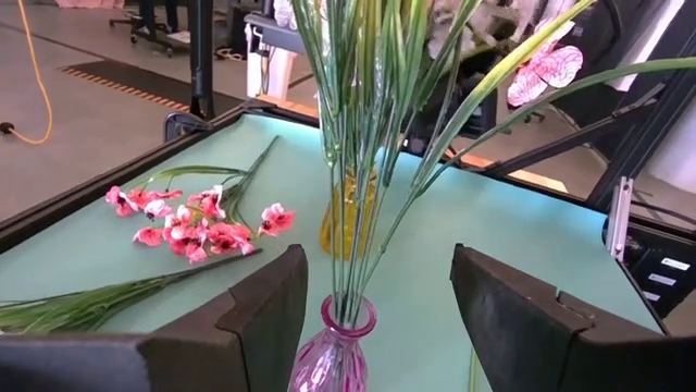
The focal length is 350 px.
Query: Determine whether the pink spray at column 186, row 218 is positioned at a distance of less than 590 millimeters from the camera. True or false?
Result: true
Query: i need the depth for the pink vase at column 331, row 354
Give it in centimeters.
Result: 24.2 centimeters
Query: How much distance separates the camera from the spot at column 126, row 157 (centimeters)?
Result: 207.0 centimeters
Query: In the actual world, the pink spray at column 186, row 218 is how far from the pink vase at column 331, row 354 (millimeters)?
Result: 221 millimeters
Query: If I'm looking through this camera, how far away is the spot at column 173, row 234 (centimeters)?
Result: 36.2 centimeters
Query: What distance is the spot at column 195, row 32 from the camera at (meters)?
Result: 2.176 meters
